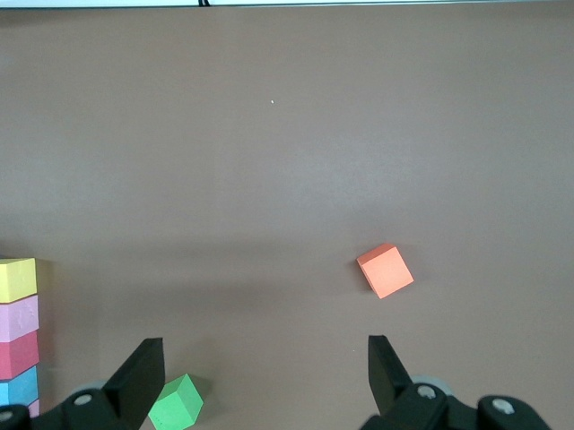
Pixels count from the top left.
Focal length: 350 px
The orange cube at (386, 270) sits 40.9 cm from the gripper's fingertips.
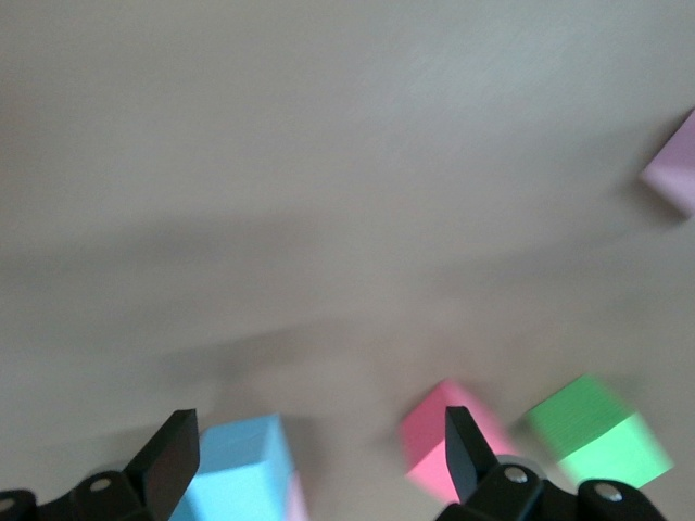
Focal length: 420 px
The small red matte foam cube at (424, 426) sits 19.6 cm from the gripper's fingertips.
